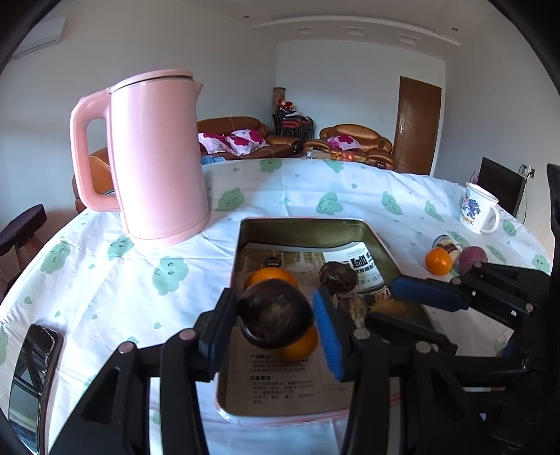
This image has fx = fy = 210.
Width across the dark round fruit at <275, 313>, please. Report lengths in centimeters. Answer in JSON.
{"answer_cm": 3.8}
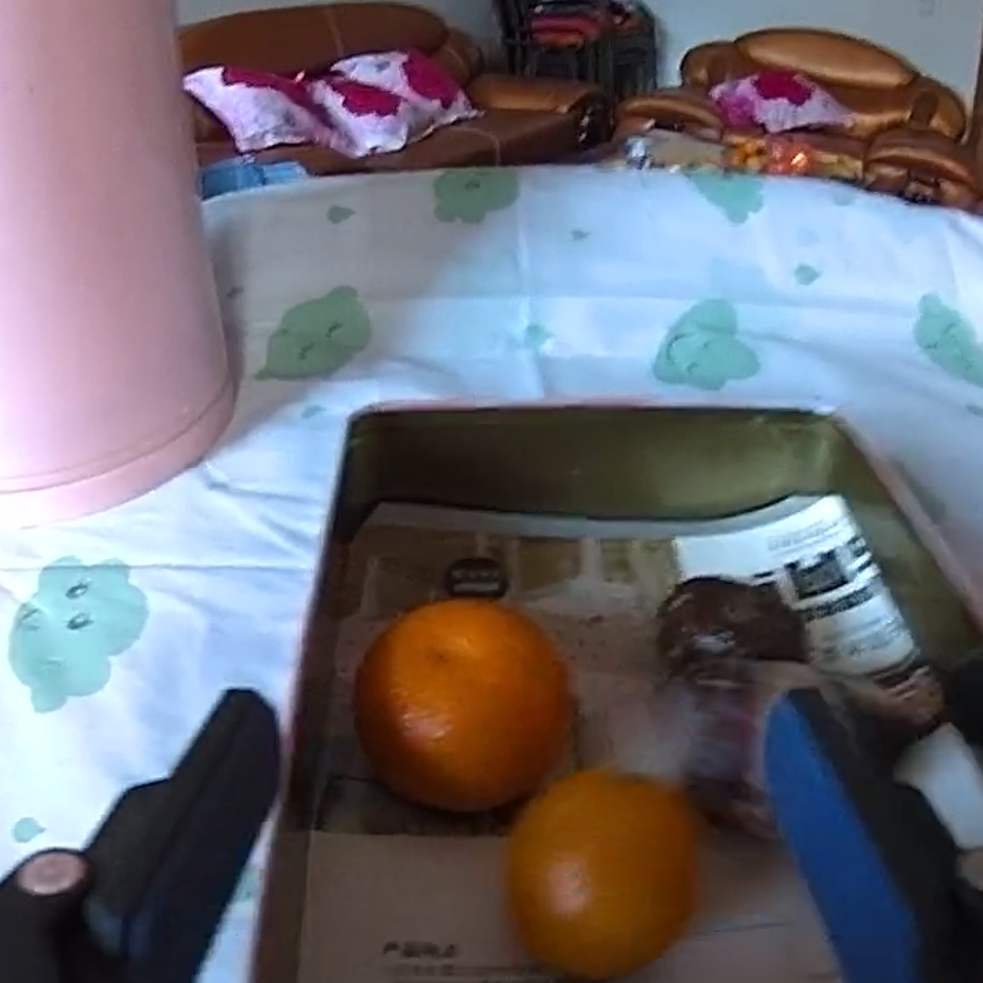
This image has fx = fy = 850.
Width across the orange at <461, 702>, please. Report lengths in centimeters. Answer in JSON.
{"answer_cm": 4.5}
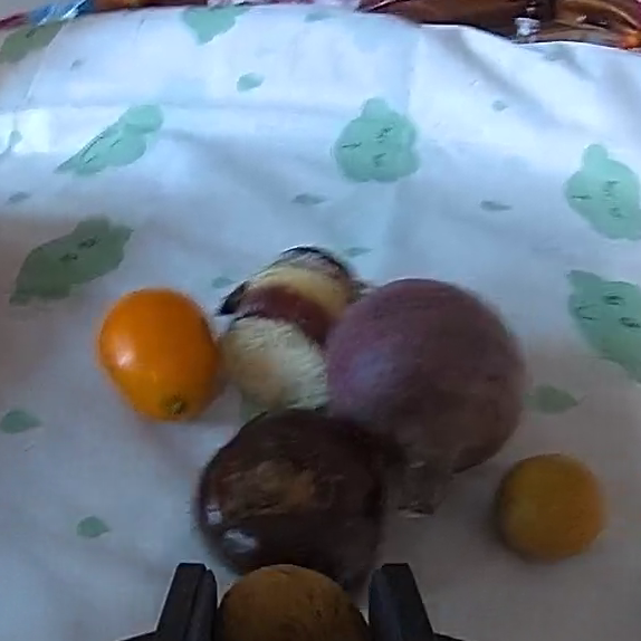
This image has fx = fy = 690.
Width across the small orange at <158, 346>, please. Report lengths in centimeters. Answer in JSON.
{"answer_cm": 3.2}
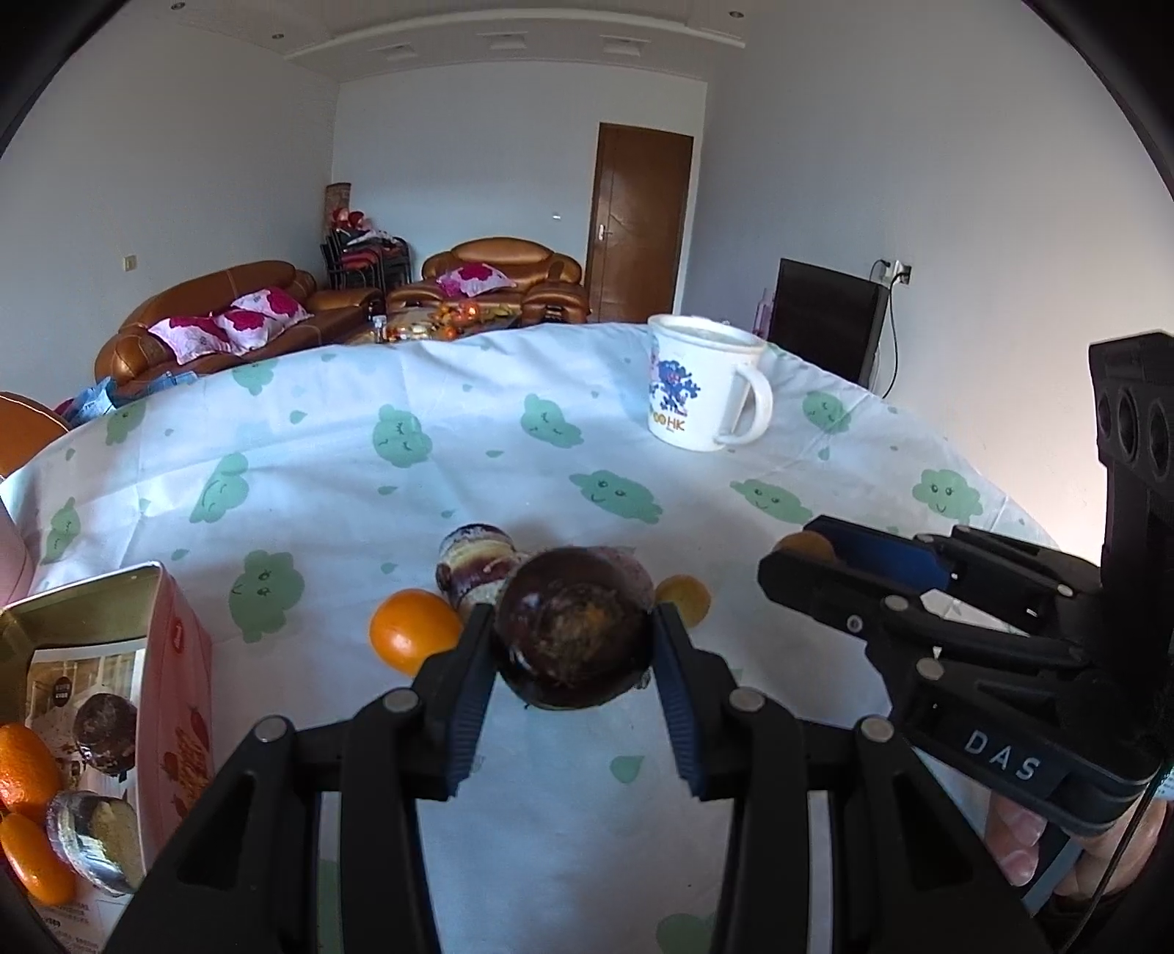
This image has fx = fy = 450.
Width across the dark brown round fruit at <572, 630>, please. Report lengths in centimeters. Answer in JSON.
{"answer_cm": 3.9}
